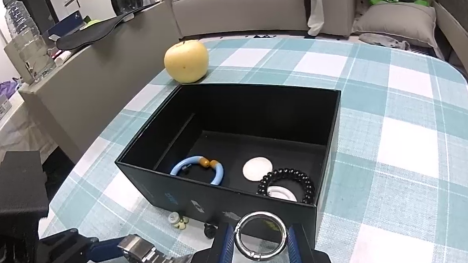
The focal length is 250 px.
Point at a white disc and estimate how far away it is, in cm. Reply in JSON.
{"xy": [257, 167], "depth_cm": 24.8}
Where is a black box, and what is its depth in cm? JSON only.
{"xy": [231, 123], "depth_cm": 27.4}
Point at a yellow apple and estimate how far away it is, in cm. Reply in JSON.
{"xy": [186, 59], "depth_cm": 34.7}
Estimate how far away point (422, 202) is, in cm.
19.3
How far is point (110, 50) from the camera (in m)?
0.38
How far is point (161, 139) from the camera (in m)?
0.24
